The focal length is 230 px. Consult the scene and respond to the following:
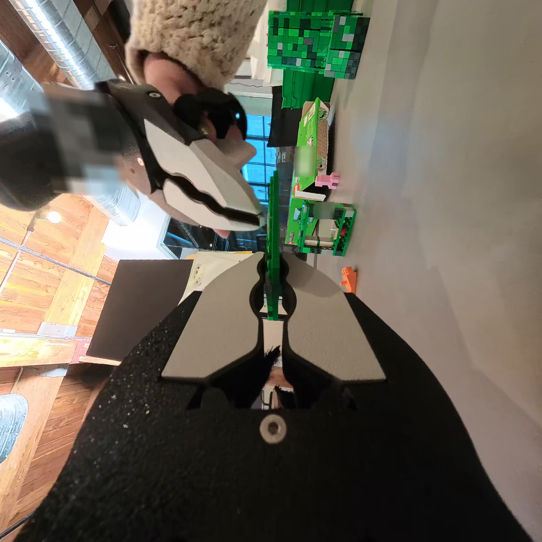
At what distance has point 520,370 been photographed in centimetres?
8.0

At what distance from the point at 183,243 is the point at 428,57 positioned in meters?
4.530

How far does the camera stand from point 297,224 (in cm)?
61.4

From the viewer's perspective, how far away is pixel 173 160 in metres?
0.150

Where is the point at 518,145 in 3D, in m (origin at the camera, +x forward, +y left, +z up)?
(0.089, -0.097, 0.049)

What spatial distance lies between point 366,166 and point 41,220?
3473mm

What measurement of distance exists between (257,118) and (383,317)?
5.256m

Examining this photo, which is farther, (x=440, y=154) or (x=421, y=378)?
(x=440, y=154)

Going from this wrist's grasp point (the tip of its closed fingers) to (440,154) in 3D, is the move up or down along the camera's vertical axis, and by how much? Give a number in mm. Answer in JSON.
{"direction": "up", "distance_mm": 60}

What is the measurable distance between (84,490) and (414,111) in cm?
25.0

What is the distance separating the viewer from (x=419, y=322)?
0.451ft

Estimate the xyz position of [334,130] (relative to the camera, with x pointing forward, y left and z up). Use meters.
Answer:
(0.487, -0.137, 0.301)

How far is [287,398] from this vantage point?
3.471ft

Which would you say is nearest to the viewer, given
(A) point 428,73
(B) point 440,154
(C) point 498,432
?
(C) point 498,432

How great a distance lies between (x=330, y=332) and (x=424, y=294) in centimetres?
9.3

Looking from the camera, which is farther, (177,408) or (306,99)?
(306,99)

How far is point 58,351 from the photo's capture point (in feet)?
7.351

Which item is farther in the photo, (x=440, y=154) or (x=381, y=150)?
(x=381, y=150)

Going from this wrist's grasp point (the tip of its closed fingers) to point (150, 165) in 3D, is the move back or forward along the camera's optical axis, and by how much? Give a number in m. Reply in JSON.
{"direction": "forward", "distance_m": 0.029}

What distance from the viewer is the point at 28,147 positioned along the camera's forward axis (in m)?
0.138

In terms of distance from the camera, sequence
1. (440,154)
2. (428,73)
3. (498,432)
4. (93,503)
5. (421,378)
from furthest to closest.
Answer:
1. (428,73)
2. (440,154)
3. (498,432)
4. (421,378)
5. (93,503)

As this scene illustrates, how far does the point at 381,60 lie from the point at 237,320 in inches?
13.30

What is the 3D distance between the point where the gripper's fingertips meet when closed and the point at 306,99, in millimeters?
648

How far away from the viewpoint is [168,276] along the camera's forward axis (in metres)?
0.640

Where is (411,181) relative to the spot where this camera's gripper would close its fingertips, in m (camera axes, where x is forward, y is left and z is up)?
(0.020, -0.101, 0.056)

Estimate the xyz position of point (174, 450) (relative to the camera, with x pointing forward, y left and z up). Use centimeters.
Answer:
(4.6, 2.0, -3.6)

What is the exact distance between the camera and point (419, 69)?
17.1 centimetres
